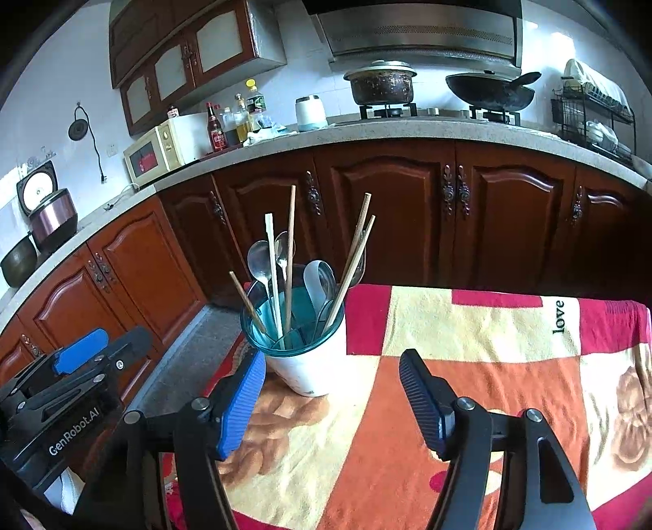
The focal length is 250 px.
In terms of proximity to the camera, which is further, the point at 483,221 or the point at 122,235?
the point at 122,235

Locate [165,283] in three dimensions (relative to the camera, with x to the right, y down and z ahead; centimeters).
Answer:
(-77.3, -2.8, 101.5)

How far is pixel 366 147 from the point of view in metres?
0.591

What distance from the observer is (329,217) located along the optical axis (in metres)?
0.770

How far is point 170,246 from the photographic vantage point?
3.338 feet

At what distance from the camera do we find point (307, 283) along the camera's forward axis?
316mm

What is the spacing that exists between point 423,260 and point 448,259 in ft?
0.269

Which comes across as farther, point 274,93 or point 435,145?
point 274,93

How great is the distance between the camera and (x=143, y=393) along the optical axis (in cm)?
88.2

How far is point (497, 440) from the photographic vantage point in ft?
0.191

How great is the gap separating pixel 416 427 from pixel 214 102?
1.690 metres

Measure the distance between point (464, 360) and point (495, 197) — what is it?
0.508 meters

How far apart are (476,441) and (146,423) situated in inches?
4.31

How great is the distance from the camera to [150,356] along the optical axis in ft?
3.082

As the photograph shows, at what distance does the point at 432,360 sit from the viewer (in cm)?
32.2

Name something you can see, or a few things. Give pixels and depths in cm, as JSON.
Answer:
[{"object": "utensil holder", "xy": [303, 359], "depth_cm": 24.7}, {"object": "patterned blanket", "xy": [468, 326], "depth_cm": 32.2}]

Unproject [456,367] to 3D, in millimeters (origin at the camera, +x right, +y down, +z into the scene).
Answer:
(175, 107, 303)

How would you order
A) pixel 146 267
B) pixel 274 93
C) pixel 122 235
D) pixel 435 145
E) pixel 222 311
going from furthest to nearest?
pixel 222 311, pixel 274 93, pixel 146 267, pixel 122 235, pixel 435 145
